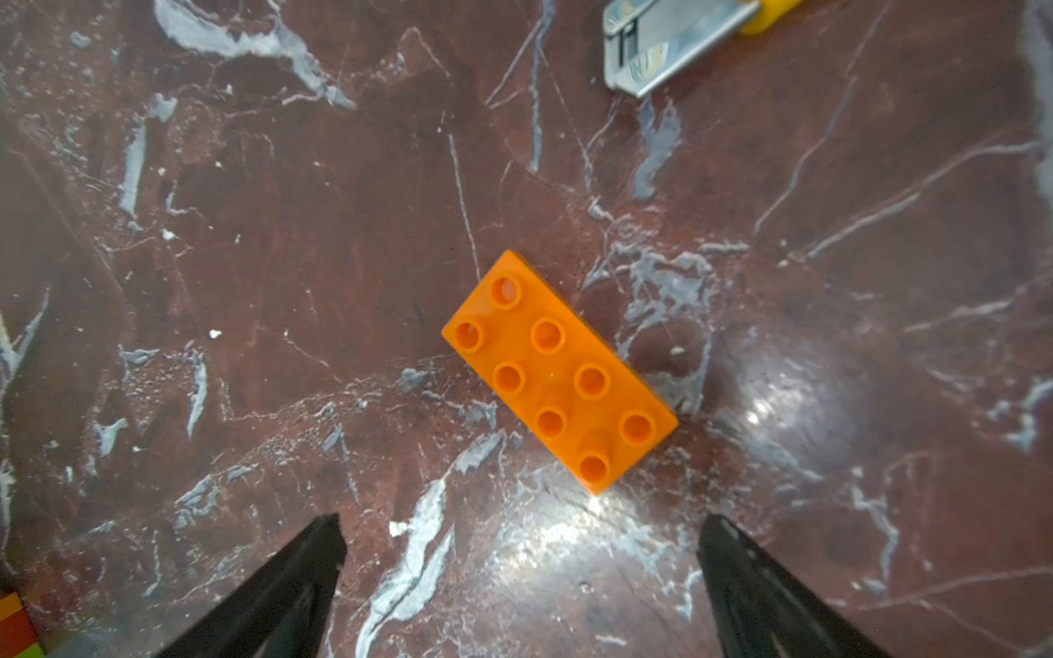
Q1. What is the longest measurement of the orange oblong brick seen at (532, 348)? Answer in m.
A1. close to 0.062 m

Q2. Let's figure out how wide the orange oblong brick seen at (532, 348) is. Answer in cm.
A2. About 3.1 cm across.

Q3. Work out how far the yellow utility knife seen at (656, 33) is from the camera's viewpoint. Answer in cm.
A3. Approximately 8.4 cm.

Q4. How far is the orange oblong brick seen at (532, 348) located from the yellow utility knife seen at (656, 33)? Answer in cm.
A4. Estimated: 7.6 cm.

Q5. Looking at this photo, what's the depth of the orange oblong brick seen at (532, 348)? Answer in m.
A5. The orange oblong brick seen at (532, 348) sits about 0.102 m away.

